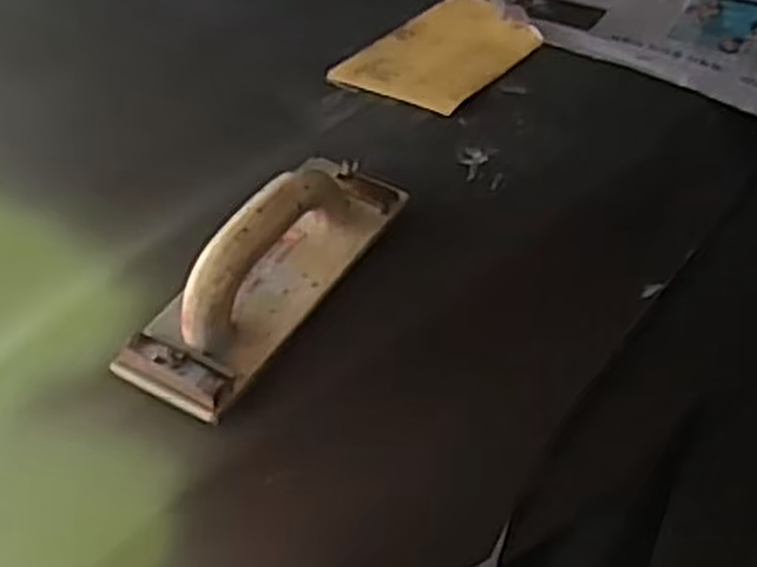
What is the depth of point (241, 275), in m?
0.559
